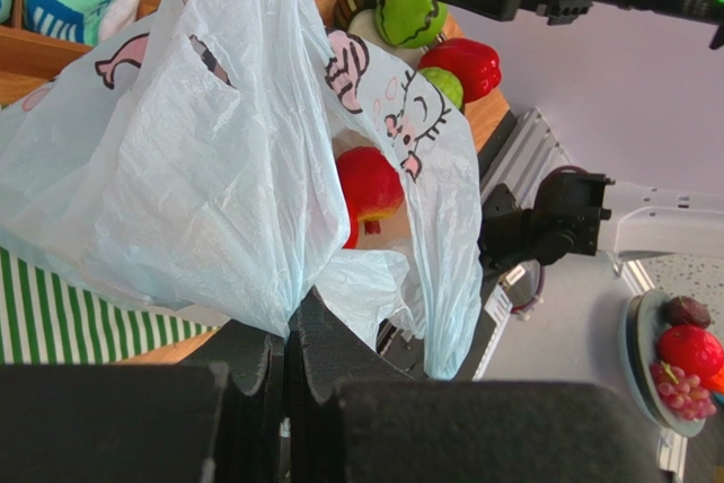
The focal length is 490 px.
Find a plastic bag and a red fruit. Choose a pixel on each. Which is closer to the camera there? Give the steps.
Plastic bag: at (155, 184), depth ≈ 11.6 cm
Red fruit: at (688, 347), depth ≈ 71.6 cm
Comparison: 11.6 < 71.6
Closer to the camera: plastic bag
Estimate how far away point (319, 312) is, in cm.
10.5
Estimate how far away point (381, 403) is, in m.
0.03
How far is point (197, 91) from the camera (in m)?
0.12
